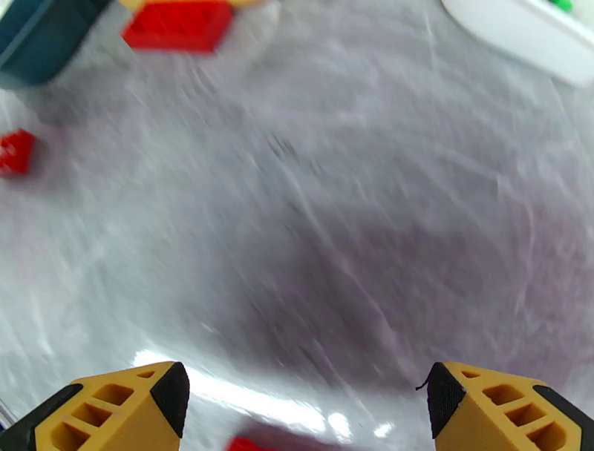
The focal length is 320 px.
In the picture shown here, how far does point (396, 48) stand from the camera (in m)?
0.15

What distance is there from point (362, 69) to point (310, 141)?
51 mm

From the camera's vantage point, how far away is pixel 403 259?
0.14 metres

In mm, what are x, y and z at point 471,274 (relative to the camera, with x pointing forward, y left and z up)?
(134, -80, -23)

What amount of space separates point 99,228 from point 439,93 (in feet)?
0.66

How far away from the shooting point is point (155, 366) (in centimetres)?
8.2

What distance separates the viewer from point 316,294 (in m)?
0.14

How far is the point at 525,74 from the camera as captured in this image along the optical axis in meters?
0.14

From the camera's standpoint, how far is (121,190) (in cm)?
14.9

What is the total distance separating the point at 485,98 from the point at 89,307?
257 millimetres

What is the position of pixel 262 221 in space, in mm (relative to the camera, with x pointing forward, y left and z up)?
(142, 19, 3)

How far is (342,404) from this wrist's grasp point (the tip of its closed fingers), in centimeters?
5.6

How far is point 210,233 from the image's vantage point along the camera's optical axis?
5.63 inches

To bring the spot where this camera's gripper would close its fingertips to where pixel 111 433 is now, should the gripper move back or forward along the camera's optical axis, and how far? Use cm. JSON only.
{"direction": "back", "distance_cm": 4.4}

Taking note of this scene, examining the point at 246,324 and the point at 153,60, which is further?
the point at 153,60

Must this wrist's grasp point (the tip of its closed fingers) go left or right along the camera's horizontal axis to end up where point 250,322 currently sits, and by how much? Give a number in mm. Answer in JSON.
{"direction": "left", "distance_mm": 27}

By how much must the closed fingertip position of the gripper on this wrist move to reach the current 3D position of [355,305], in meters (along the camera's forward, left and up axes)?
(0.046, -0.020, 0.014)

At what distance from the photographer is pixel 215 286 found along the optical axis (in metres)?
0.14

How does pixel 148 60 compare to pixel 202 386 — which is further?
pixel 148 60

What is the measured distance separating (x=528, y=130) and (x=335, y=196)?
12.5 cm

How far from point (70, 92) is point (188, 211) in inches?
5.91

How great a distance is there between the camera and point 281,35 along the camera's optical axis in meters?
0.15

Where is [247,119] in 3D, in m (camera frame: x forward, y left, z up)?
(0.148, 0.029, 0.053)

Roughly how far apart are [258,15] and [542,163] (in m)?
0.19
